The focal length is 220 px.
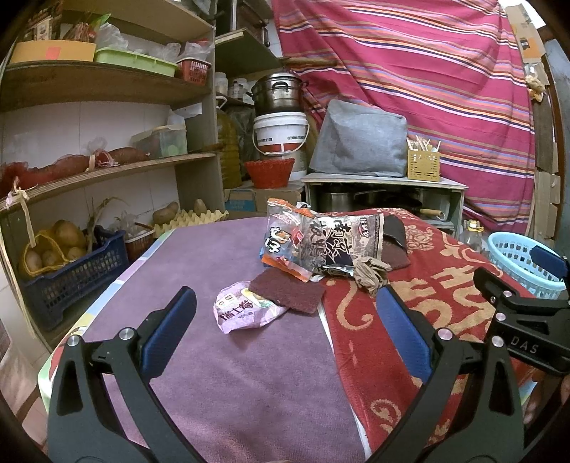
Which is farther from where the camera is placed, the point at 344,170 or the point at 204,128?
the point at 344,170

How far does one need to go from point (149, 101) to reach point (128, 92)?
0.605ft

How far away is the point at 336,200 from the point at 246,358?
92.3 cm

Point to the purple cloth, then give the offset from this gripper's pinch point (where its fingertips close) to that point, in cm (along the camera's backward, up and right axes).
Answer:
[214,374], offset (-3.5, -10.5, -6.7)

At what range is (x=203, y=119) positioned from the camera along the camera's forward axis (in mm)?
831

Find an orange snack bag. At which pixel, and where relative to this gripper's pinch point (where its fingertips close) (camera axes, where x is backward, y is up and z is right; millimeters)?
[283, 237], offset (-151, 21, -2)

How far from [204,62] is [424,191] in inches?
45.71

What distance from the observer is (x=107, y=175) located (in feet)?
1.390

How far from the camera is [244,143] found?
1.204 meters

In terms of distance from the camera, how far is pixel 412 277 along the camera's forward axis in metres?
0.286

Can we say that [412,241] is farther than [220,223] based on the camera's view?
No

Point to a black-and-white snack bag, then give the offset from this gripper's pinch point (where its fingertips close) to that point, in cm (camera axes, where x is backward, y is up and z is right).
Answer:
[338,240], offset (-16.3, 1.6, 7.3)

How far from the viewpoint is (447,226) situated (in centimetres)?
81.8

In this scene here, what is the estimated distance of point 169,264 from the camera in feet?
1.279

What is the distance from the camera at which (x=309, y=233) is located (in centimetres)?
29.9

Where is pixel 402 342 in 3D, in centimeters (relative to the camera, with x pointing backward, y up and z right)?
(-7.5, -5.0, 5.0)

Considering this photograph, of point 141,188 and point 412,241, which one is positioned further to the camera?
point 141,188

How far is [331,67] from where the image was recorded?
1.049 metres

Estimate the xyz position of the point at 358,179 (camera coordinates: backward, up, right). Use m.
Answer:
(-0.868, 0.196, 0.305)

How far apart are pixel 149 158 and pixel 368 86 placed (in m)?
1.177
